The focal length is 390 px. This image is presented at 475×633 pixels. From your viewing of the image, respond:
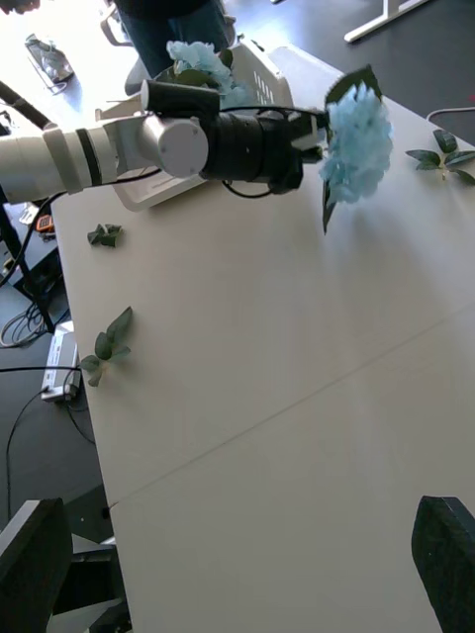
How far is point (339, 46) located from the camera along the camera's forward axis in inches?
95.55

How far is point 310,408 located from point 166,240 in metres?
0.418

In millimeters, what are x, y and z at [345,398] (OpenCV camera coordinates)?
(137, 97, 468)

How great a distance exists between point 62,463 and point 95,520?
0.277m

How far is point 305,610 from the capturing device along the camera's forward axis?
0.371 metres

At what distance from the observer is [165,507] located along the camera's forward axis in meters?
0.464

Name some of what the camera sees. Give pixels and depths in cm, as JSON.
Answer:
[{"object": "held blue flower", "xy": [357, 142], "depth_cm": 51.0}]

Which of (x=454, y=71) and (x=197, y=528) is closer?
(x=197, y=528)

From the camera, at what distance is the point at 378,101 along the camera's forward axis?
500mm

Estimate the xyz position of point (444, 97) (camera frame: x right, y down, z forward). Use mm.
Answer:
(1029, -1070, 1863)

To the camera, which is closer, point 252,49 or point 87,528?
point 252,49

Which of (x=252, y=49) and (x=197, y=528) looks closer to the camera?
(x=197, y=528)

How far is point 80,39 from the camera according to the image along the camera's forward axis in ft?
12.856

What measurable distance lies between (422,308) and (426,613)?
1.072ft

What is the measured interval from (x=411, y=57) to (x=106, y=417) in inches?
99.10

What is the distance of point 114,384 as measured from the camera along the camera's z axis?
58.4 centimetres

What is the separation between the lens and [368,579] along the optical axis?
369 mm

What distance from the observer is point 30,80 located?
380.5 centimetres
